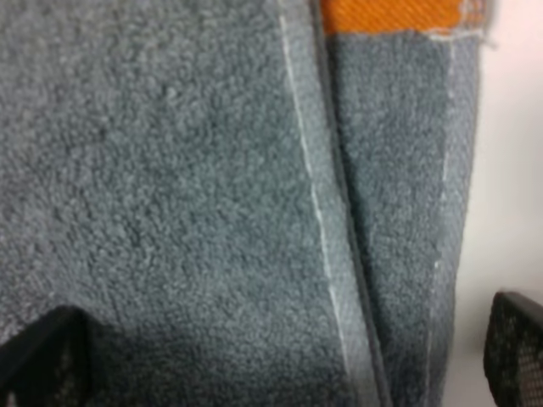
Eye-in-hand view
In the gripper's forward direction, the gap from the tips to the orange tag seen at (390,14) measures 1.3 centimetres.
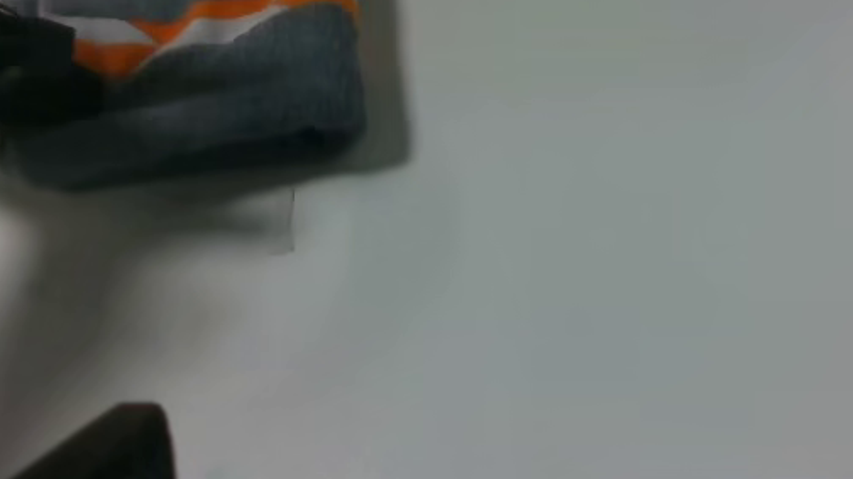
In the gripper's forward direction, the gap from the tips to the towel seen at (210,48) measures 39.4 centimetres.
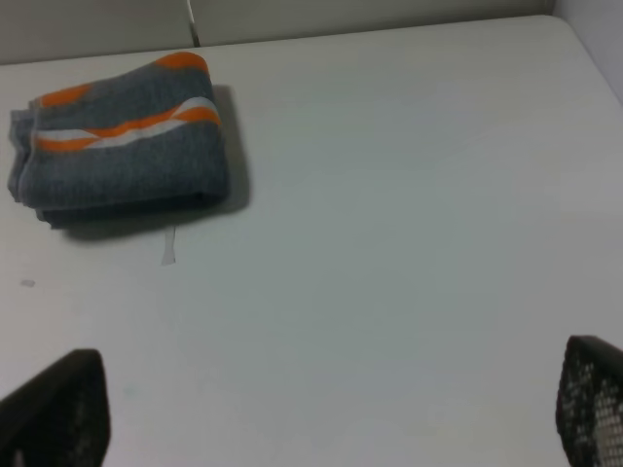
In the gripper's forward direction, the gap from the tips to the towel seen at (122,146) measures 39.4 centimetres.
